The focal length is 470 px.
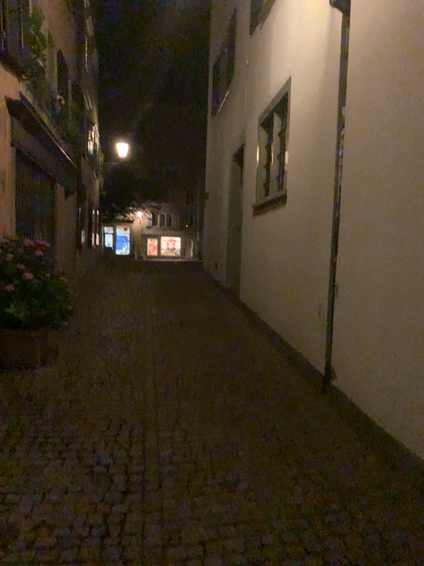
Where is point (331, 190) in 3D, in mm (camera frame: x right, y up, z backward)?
(1049, 756, -4109)

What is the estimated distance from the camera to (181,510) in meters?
2.53

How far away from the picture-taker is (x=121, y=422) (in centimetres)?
361

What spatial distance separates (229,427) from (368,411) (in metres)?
1.02

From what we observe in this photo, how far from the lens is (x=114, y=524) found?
2.41 metres

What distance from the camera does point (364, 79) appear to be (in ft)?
11.3

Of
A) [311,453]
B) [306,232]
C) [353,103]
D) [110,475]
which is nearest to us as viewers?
[110,475]

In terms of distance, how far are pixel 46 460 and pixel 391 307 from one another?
2.40 m

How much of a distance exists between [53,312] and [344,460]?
124 inches

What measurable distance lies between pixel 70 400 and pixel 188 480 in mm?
1536

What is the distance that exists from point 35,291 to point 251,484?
9.63 ft

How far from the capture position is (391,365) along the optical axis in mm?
2984

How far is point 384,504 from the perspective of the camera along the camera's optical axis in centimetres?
255

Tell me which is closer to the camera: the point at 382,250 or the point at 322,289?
the point at 382,250

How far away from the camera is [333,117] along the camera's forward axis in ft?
13.2

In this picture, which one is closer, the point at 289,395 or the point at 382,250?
the point at 382,250

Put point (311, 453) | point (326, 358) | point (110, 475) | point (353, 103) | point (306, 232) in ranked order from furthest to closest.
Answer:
point (306, 232)
point (326, 358)
point (353, 103)
point (311, 453)
point (110, 475)

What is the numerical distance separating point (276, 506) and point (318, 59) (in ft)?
12.5

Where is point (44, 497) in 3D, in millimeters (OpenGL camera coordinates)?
(-916, -1209, -2580)

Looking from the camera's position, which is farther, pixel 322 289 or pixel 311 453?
pixel 322 289

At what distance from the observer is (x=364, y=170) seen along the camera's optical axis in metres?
3.44

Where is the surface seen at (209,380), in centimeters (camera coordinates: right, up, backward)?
(-1, -99, -450)

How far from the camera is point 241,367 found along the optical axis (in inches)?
192
